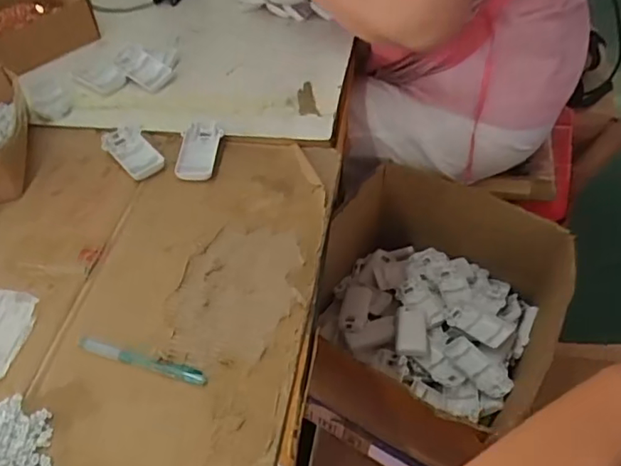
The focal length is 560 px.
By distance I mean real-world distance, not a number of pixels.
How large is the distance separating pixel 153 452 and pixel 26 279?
0.25 m

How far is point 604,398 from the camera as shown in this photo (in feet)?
1.28

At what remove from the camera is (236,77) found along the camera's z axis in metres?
0.78

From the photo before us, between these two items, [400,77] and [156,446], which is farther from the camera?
[400,77]

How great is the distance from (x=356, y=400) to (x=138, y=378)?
0.32 meters

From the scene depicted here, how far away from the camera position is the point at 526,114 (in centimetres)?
80.6

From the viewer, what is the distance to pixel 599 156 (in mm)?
1175

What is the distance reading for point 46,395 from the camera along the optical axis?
47.1 cm

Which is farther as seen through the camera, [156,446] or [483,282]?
[483,282]

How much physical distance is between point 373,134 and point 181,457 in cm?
55.1

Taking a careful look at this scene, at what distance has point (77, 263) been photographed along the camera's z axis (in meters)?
0.58

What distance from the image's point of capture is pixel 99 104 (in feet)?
2.48

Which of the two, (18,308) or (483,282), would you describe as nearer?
(18,308)

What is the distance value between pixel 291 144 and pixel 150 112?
19.7cm

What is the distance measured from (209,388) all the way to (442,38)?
1.679 feet

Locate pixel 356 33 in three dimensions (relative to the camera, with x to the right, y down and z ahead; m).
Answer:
(0.057, -0.254, 0.750)

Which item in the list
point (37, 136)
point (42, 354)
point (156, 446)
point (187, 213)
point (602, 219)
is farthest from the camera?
point (602, 219)

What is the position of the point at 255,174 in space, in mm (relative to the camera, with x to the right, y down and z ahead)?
(-65, -67, 659)

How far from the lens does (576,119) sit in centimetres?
111.1

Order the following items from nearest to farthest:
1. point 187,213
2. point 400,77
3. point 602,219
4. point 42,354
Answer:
point 42,354, point 187,213, point 400,77, point 602,219

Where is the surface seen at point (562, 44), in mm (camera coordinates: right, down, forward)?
(319, -239, 771)

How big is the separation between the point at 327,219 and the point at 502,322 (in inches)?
13.20

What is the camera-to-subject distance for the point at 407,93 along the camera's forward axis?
2.735ft
